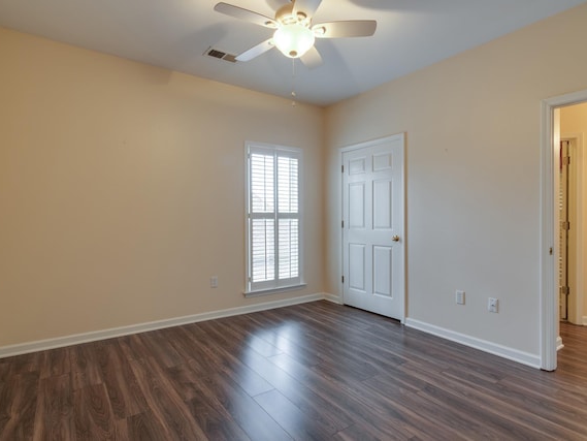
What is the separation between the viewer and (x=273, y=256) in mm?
4404

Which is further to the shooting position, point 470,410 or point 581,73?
point 581,73

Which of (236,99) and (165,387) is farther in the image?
(236,99)

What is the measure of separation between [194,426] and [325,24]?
104 inches

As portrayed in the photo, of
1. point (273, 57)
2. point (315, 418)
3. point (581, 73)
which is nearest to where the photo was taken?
point (315, 418)

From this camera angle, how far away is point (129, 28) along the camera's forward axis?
2792mm

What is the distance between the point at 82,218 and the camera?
10.3 ft

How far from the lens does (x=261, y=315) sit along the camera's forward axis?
13.4ft

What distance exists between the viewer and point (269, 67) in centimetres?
353

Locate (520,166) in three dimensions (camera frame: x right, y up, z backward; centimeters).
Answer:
(191, 45, -287)

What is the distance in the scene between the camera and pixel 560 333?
3543mm

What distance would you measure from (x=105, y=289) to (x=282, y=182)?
2.42 m

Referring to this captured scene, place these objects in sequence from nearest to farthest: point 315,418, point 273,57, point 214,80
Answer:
1. point 315,418
2. point 273,57
3. point 214,80

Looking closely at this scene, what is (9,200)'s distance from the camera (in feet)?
9.25

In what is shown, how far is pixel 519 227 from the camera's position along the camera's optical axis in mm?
2880

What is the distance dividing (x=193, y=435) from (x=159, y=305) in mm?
1969

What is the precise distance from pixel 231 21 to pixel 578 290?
14.7 ft

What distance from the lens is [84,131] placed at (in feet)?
10.3

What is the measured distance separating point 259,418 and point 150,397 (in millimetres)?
799

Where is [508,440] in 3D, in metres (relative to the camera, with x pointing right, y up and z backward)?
(1.16, -1.19, -1.85)

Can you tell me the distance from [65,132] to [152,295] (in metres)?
1.81

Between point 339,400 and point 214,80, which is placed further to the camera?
point 214,80

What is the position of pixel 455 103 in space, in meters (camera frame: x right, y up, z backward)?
(1.59, 1.15, -3.33)
